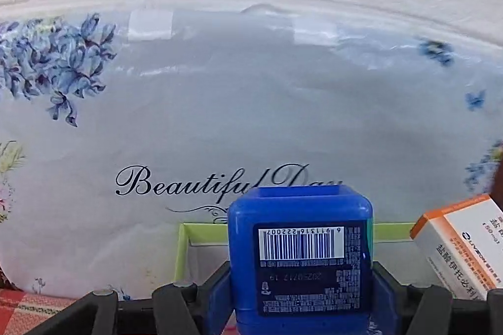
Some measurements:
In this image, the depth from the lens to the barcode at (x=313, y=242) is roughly 4.8 inches.
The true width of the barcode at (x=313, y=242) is 0.4 inches.
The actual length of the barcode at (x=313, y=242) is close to 1.1 inches.
